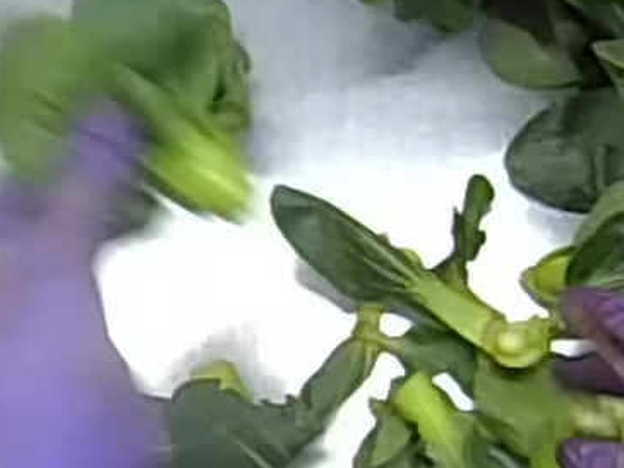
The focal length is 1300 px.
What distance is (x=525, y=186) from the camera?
63.1cm

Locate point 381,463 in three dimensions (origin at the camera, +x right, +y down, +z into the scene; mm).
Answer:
(31, 103, 579)

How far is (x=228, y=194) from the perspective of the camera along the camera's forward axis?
46.1cm

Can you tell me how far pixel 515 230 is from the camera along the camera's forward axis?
0.63m

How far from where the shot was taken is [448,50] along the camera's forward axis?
67.1 cm

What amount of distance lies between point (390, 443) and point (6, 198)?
0.22m

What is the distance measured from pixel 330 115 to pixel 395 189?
0.169ft

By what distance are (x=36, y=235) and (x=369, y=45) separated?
0.28 m

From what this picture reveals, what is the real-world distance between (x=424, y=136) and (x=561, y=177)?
7.1cm

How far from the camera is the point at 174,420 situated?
583mm

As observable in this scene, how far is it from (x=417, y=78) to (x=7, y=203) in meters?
0.28

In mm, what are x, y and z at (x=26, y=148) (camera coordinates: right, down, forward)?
(-95, -28, 442)

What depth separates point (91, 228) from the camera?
1.423ft

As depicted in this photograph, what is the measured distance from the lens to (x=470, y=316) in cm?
60.2

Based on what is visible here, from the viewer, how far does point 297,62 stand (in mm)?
670

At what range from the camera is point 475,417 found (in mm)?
577

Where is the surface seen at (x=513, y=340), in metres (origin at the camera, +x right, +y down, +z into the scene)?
(0.094, 0.050, 0.602)
